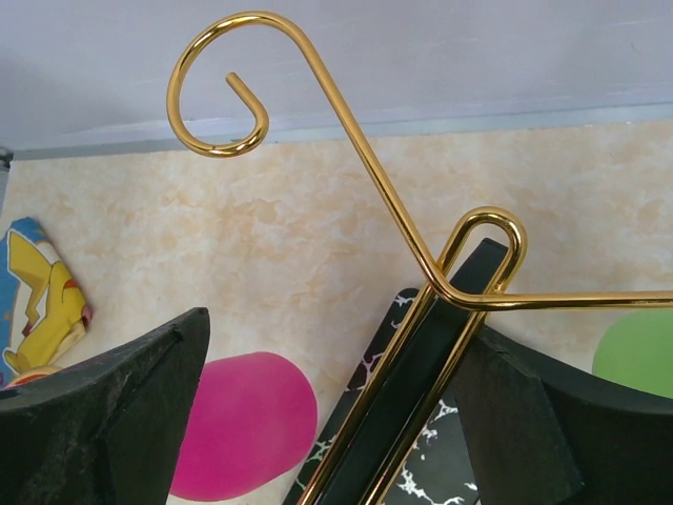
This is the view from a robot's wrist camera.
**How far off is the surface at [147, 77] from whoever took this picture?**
Depth: 41.8 centimeters.

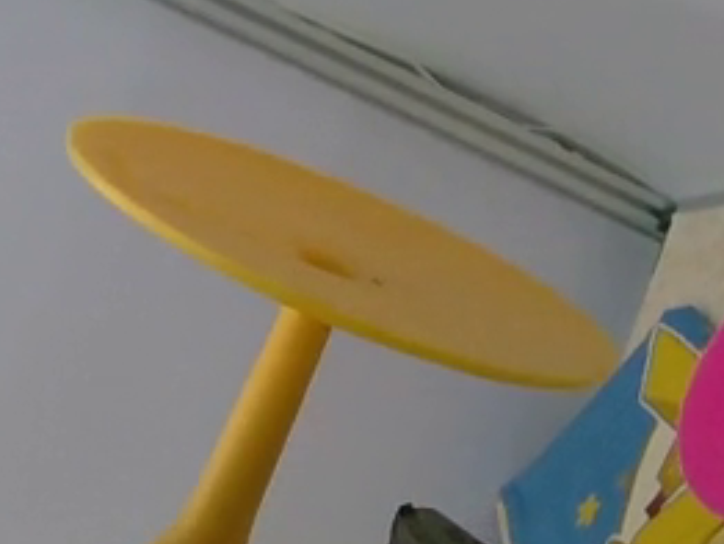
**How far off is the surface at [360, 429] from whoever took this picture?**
Depth: 91.3 centimeters.

